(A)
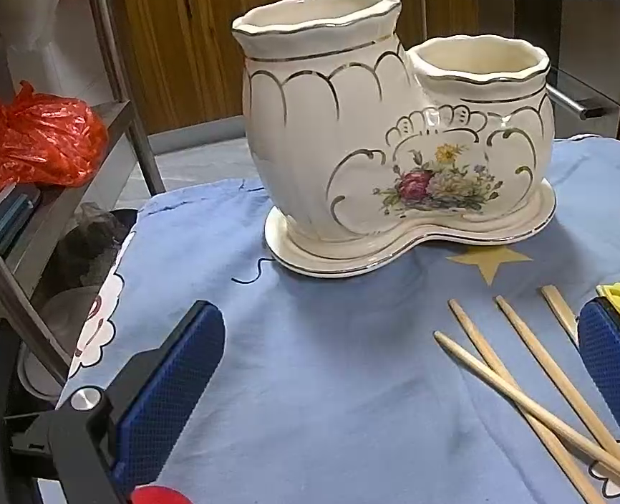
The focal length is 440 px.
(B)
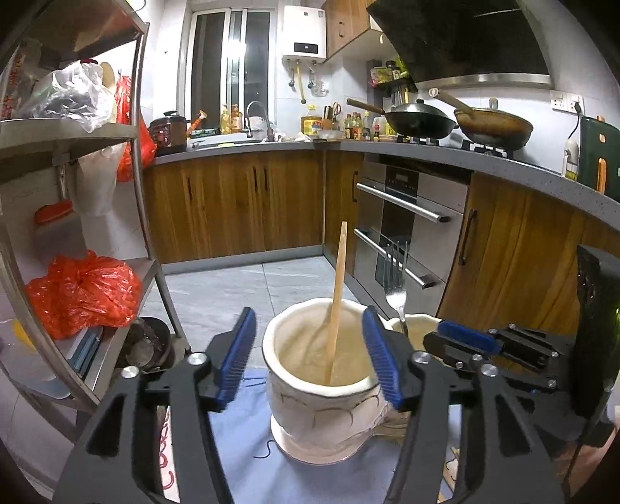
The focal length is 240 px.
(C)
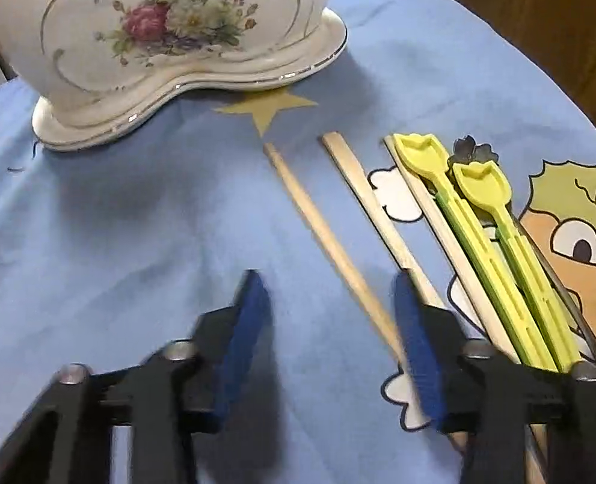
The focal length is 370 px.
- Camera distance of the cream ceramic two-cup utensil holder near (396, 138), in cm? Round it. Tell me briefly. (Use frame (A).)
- The depth is 20 centimetres.
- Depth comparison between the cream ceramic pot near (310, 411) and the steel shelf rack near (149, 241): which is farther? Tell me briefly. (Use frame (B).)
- Probably the steel shelf rack.
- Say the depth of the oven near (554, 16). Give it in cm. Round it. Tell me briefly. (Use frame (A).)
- 64 centimetres from the camera.
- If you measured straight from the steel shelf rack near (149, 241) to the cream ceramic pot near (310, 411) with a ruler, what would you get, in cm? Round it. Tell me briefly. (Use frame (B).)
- About 75 centimetres, straight-line.
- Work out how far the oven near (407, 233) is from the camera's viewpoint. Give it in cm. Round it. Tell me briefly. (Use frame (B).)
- Its depth is about 76 centimetres.
